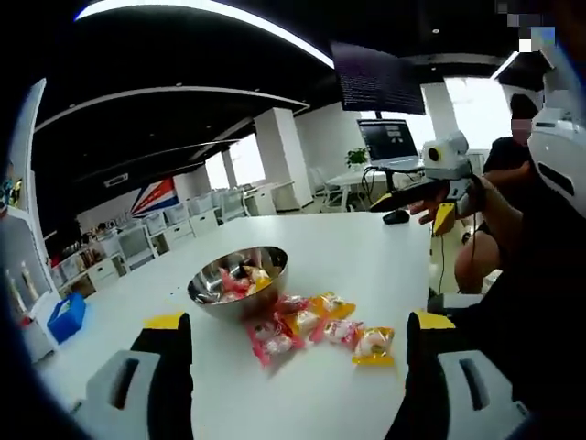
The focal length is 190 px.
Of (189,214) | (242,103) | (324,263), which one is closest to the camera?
(324,263)

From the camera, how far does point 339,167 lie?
15.640ft

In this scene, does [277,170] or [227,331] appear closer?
[227,331]

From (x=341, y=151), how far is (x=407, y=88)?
4018mm

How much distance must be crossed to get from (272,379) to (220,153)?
6.58 meters

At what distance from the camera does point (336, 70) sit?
61.7 centimetres

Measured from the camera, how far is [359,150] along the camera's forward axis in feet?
8.71

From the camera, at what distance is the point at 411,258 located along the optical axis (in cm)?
37.6

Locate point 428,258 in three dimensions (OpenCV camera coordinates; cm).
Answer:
(28.4, 7.9, 35.2)

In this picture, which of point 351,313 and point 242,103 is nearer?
point 351,313

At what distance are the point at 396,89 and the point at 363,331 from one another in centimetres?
105.0

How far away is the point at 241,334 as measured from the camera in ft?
0.94

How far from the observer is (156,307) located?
15.39 inches

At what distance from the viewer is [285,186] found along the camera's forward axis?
3934 millimetres

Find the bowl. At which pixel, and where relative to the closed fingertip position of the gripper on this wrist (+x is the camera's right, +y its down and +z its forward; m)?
(239,282), offset (-0.119, 0.069, 0.237)

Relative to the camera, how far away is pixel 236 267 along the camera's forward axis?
38.5 centimetres

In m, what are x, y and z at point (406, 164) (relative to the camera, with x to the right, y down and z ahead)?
(0.473, -0.259, 0.733)

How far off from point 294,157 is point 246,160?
1.85m
